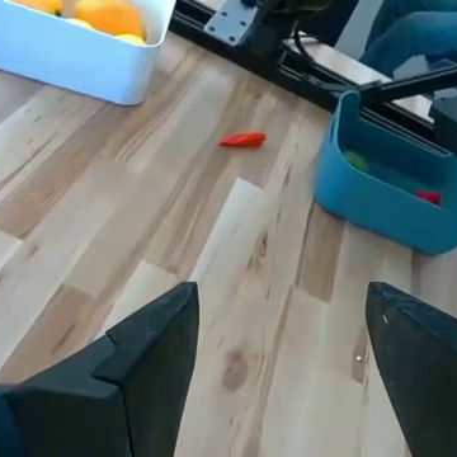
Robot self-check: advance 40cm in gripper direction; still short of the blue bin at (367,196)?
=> No
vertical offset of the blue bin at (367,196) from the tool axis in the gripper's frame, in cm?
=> 5.4 down
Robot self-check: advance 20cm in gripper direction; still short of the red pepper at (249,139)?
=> Yes
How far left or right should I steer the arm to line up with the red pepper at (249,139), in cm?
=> 1.2 left
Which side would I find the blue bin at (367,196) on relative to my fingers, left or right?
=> right
